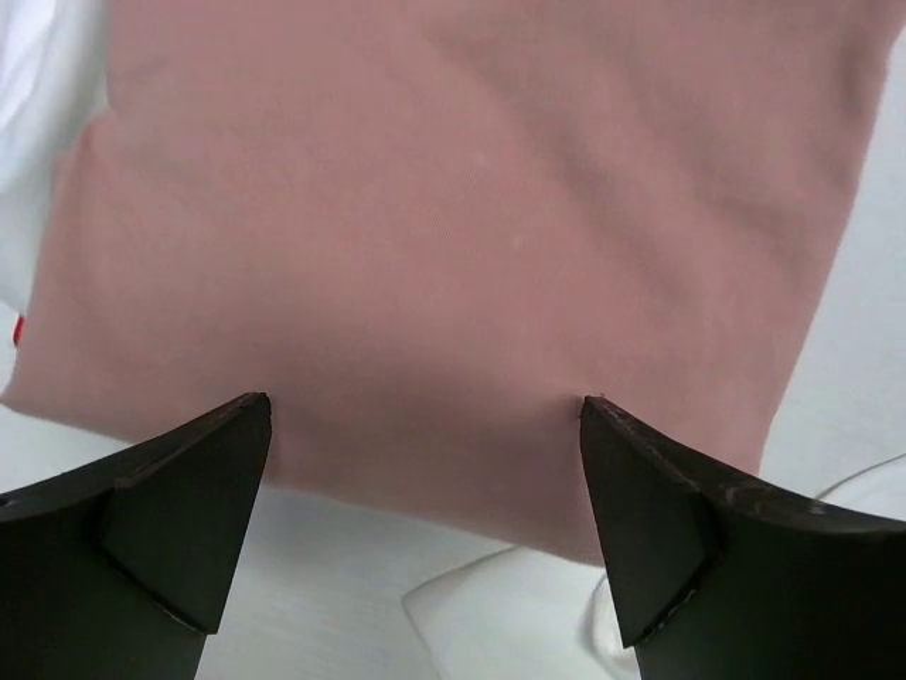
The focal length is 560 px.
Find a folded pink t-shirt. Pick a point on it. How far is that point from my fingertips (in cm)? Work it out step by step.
Where the fingertips would meet: at (422, 408), depth: about 14.9 cm
Folded pink t-shirt: at (467, 211), depth: about 16.1 cm
Forward = object depth - fingertip depth = 16.1 - 14.9 = 1.2 cm
Right of the fingertips: about 1.3 cm
Down from the fingertips: about -5.5 cm
Distance = sqrt(forward^2 + right^2 + down^2) = sqrt(1.2^2 + 1.3^2 + (-5.5)^2) = 5.8 cm
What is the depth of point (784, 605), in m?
0.060
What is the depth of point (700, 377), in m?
0.153
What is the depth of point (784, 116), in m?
0.153
